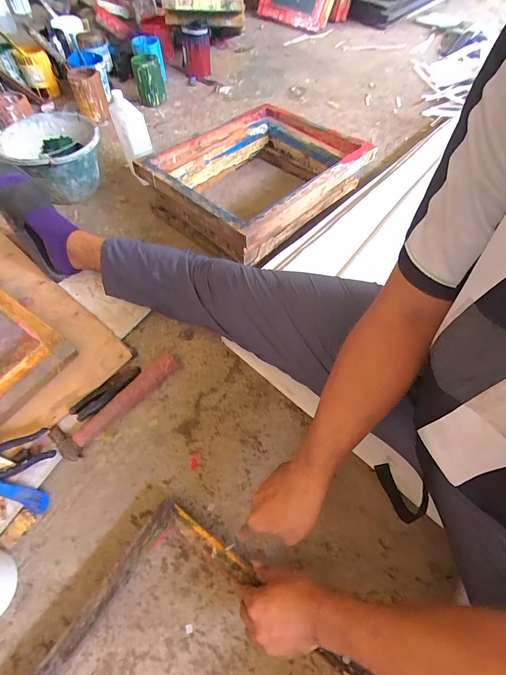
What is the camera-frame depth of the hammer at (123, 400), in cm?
65.4
